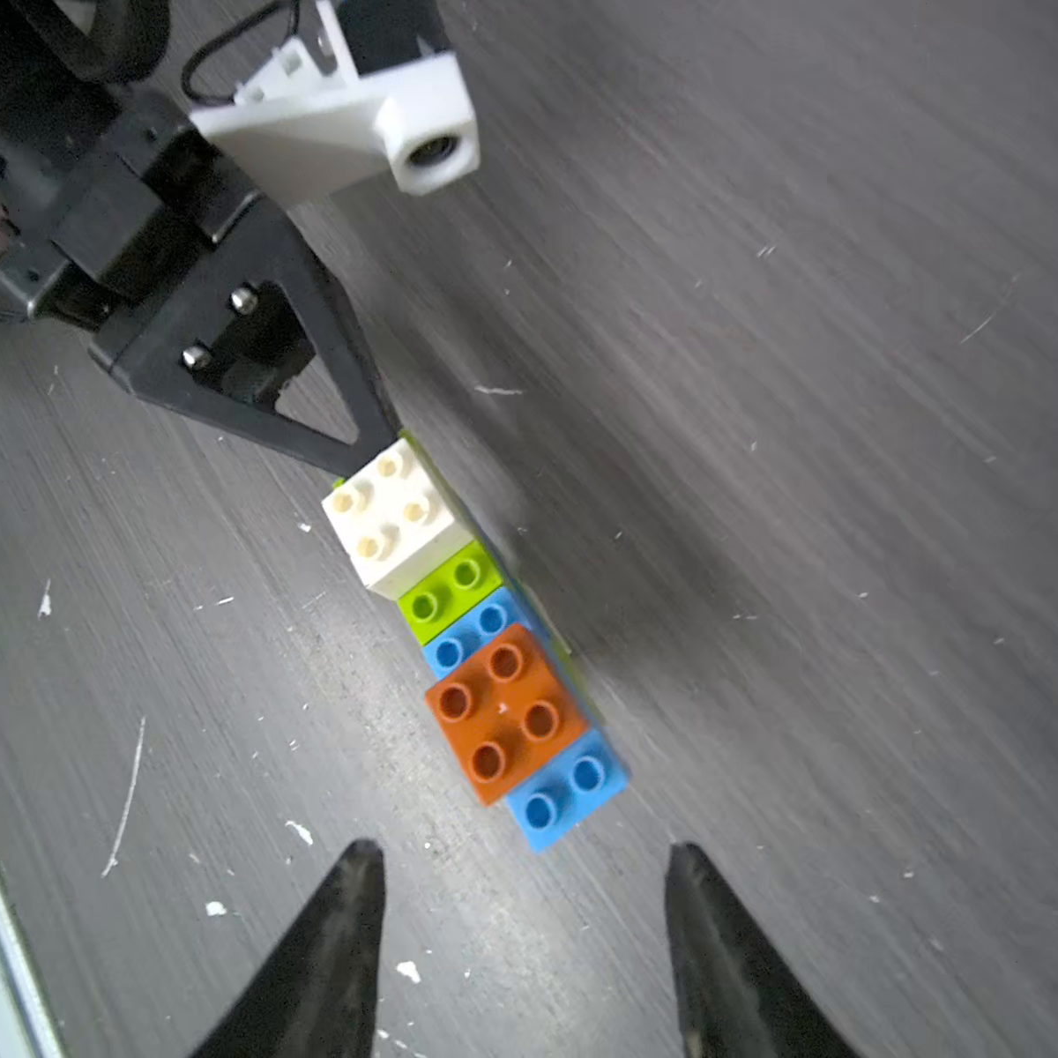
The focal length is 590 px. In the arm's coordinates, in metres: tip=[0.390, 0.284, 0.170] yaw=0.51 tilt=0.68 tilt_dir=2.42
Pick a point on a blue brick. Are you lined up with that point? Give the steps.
Blue brick: at (576, 784)
Spot straight below the gripper: (666, 736)
Error right in the image ≈ -0.015 m
Error up in the image ≈ 0.000 m
Image right, in the arm's axes = (cos(yaw), sin(yaw)) = (cos(0.51), sin(0.51)) = (0.873, 0.488)
Image up, in the arm's axes = (-sin(yaw), cos(yaw)) = (-0.488, 0.873)
Move = error right * image right + error up * image up = -0.015 * (0.873, 0.488) + 0.000 * (-0.488, 0.873) = (-0.013, -0.007) m
New position = tip + move = (0.390, 0.284) + (-0.013, -0.007) = (0.377, 0.277) m
Length of the move = sqrt((-0.013)^2 + (-0.007)^2) = 0.015 m
Lined up (within 0.02 m)? 0.015 < 0.02, so yes
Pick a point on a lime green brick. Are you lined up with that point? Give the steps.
Lime green brick: at (470, 575)
Spot straight below the gripper: (666, 736)
Error right in the image ≈ -0.048 m
Error up in the image ≈ 0.052 m
Image right, in the arm's axes = (cos(yaw), sin(yaw)) = (cos(0.51), sin(0.51)) = (0.873, 0.488)
Image up, in the arm's axes = (-sin(yaw), cos(yaw)) = (-0.488, 0.873)
Move = error right * image right + error up * image up = -0.048 * (0.873, 0.488) + 0.052 * (-0.488, 0.873) = (-0.067, 0.022) m
New position = tip + move = (0.390, 0.284) + (-0.067, 0.022) = (0.323, 0.306) m
Length of the move = sqrt((-0.067)^2 + 0.022^2) = 0.071 m
Lined up (within 0.02 m)? 0.071 >= 0.02, so no
